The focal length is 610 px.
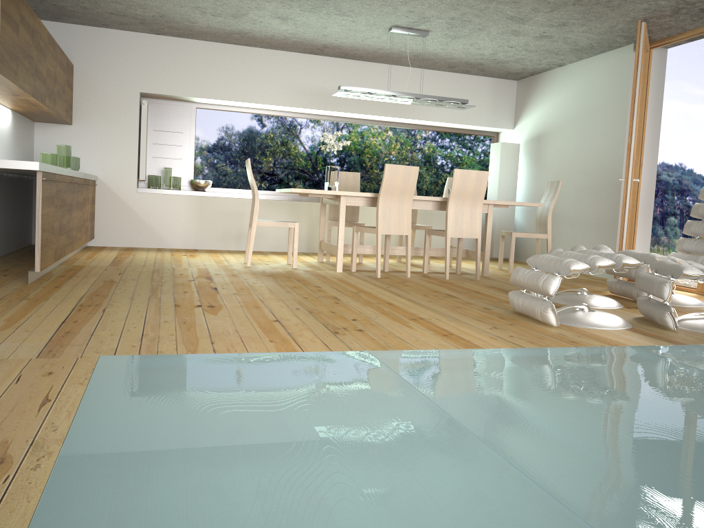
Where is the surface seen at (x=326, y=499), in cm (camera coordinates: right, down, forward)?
(-6, 56, 134)

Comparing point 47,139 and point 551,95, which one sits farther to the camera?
point 551,95

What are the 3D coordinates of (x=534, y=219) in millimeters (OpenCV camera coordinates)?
(2352, -336, 7851)

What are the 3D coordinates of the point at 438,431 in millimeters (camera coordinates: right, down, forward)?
(254, 543, 1782)

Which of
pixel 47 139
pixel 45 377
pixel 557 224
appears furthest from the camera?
pixel 557 224

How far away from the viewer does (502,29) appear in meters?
6.03

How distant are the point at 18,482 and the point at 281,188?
6755mm

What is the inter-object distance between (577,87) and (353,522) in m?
6.85

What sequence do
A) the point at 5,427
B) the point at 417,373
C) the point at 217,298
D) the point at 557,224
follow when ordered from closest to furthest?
the point at 5,427
the point at 417,373
the point at 217,298
the point at 557,224

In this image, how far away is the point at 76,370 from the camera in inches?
85.8

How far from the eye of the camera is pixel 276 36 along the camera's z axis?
675 cm

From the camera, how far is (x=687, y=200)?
19.2m

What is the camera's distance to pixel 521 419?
193 centimetres

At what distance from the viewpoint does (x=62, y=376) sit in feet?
6.90

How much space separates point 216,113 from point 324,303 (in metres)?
4.52

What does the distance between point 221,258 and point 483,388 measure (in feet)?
15.1

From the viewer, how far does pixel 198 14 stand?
6.09 metres

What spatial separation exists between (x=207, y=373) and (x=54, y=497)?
3.14 feet

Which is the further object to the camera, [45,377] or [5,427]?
[45,377]

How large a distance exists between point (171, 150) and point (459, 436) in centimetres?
648

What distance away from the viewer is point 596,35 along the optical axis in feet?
19.9

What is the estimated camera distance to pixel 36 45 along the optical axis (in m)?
4.86

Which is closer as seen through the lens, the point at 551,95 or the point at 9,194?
the point at 9,194
